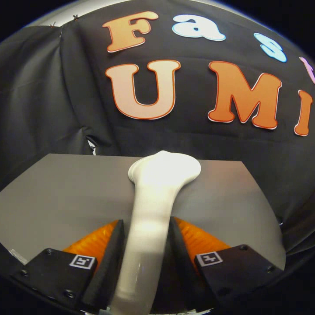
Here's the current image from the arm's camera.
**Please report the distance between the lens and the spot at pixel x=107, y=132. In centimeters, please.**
80

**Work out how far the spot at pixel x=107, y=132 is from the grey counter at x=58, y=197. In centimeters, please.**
70

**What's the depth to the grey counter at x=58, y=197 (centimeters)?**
17

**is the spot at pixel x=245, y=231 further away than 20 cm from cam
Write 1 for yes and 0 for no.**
0

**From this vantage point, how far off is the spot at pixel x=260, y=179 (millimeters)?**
592

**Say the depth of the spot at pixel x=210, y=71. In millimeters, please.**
443

